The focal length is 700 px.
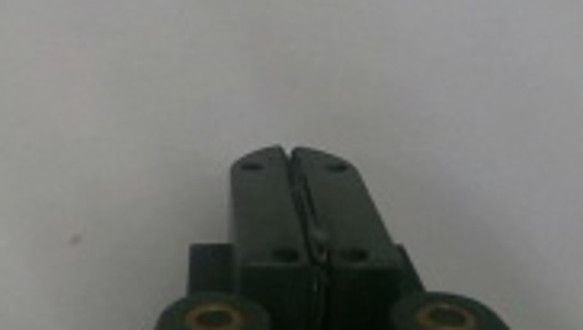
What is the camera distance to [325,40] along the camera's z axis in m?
0.128

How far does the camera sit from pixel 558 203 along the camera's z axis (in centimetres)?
12.6

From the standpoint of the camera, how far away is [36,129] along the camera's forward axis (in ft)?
0.368

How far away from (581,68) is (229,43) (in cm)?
6.7

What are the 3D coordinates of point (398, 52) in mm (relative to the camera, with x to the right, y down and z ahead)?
(19, -21, 130)

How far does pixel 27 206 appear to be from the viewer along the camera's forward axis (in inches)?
4.25

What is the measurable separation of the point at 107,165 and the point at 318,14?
0.048 m

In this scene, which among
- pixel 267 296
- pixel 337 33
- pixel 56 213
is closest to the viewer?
pixel 267 296

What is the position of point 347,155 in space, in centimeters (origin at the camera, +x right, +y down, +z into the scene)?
(0.9, -0.2, 12.1)

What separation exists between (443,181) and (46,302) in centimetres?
6.9

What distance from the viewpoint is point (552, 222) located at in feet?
0.409

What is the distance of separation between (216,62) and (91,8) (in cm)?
2.4

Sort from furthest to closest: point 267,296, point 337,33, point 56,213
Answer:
point 337,33
point 56,213
point 267,296

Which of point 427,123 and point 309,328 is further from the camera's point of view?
point 427,123

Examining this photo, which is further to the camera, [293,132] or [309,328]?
[293,132]

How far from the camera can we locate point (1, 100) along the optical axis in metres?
0.113

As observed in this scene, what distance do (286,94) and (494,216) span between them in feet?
0.136

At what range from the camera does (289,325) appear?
0.075 m

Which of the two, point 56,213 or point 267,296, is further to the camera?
point 56,213

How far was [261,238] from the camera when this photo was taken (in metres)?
0.077

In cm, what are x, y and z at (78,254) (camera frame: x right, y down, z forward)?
(-3.4, 1.4, 10.7)

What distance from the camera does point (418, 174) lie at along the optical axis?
0.403 ft

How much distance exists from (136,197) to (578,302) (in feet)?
0.248
